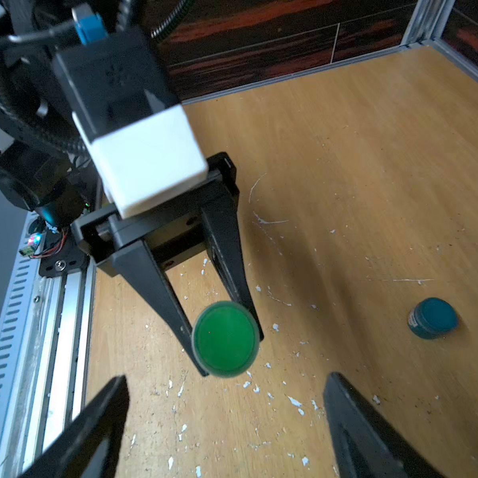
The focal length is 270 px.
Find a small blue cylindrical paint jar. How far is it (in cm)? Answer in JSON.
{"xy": [433, 319], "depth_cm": 26.9}
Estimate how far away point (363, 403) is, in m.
0.078
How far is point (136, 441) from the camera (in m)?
0.284
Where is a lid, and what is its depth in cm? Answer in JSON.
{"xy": [226, 332], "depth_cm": 12.6}
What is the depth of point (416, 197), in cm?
38.4
